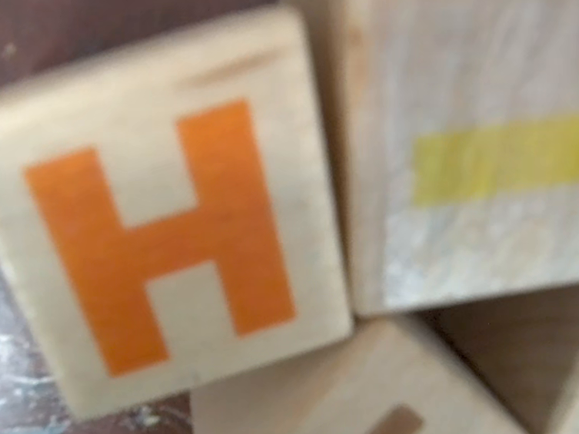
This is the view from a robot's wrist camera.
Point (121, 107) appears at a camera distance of 4.1 centimetres.
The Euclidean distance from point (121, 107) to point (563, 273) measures 4.6 centimetres.
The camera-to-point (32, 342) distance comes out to 7.5 centimetres.
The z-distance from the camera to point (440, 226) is 5.1 centimetres.
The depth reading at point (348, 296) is 5.2 centimetres.
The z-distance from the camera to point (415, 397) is 5.6 centimetres.
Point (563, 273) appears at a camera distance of 5.6 centimetres.
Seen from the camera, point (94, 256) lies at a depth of 4.4 centimetres.
